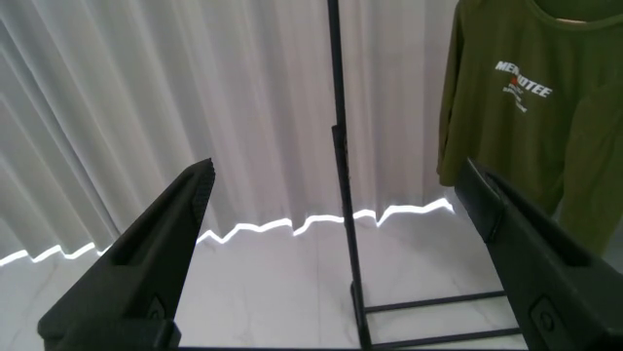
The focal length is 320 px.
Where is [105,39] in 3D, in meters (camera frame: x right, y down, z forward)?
(-0.721, -0.477, 1.097)

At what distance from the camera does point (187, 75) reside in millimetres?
1208

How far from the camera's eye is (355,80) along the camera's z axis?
125.7 cm

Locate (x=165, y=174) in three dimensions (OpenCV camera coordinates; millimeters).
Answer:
(-638, -6, 1388)

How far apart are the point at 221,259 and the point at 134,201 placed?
48.7cm

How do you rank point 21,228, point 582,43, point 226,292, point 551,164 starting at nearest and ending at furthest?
1. point 582,43
2. point 551,164
3. point 226,292
4. point 21,228

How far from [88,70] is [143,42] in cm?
24.6

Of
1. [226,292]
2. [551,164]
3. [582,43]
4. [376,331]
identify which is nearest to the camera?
[582,43]

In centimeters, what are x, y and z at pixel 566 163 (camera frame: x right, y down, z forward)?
(53.0, -2.5, 65.0)

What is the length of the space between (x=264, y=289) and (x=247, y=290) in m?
0.07

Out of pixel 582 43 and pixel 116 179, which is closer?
pixel 582 43

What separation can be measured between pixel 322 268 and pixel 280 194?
391 millimetres

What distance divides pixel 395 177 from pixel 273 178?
1.892 ft

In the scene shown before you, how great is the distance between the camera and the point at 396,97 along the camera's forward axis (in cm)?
130.2

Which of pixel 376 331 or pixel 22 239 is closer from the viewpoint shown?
pixel 376 331

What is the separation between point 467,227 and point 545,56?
938 mm

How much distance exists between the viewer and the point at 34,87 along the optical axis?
116.7cm

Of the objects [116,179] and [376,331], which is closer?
[376,331]

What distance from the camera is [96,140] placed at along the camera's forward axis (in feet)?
4.27

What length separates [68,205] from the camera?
1444 mm

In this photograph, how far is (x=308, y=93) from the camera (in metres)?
1.29

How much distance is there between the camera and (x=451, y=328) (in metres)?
1.02

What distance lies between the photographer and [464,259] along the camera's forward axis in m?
1.26
